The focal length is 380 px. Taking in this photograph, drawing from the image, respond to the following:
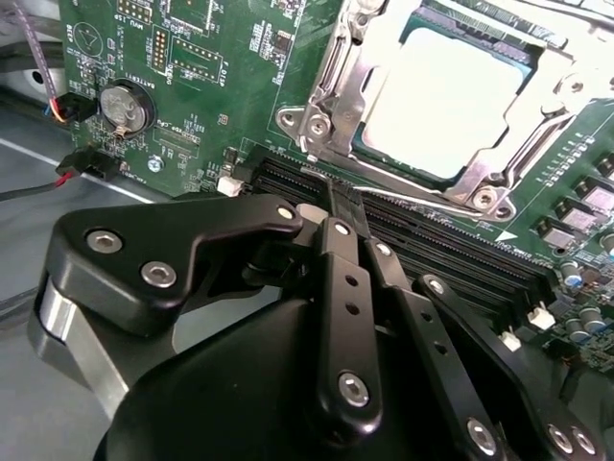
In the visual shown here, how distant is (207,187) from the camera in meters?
0.180

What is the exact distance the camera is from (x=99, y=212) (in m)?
0.080

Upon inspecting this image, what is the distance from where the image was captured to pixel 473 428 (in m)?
0.066

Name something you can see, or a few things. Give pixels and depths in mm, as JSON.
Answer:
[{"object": "cpu cover", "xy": [336, 86], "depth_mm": 132}]

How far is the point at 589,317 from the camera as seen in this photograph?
17.0cm

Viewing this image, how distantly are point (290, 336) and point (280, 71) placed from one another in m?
0.100

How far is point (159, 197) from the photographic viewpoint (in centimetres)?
18.7

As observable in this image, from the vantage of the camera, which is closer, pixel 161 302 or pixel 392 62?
pixel 161 302

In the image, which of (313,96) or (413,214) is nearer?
(313,96)

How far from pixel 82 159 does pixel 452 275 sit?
0.574 feet

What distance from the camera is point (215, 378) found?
2.50 inches

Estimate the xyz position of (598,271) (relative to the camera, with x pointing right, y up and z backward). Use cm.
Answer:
(12.5, -1.8, -16.0)

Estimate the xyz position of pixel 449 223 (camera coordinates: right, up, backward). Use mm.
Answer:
(61, 2, -162)

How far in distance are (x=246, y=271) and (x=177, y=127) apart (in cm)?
8.4

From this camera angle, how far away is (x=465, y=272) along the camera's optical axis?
0.173m

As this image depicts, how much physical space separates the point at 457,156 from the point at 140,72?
127 mm

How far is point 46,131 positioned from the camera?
0.633 feet

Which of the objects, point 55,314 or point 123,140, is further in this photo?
point 123,140
